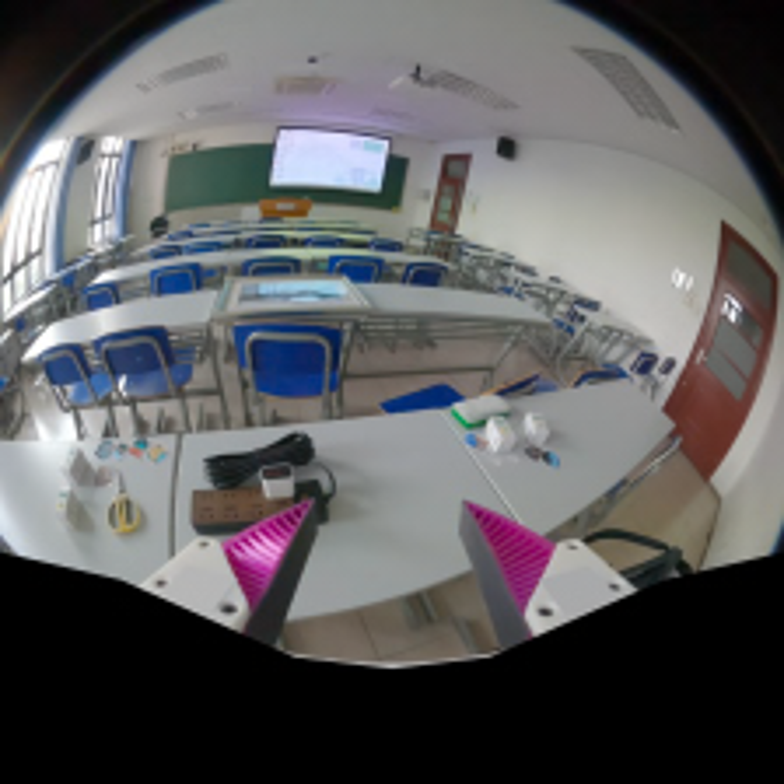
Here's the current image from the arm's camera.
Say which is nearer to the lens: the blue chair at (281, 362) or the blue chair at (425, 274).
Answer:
Of the two, the blue chair at (281, 362) and the blue chair at (425, 274), the one nearest the camera is the blue chair at (281, 362).
